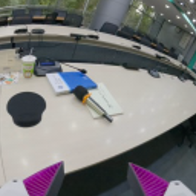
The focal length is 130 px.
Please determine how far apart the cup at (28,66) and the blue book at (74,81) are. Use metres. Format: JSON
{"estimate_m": 0.311}
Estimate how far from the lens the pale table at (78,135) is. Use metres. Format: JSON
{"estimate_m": 0.578}
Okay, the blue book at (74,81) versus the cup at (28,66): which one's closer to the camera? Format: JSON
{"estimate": "cup"}
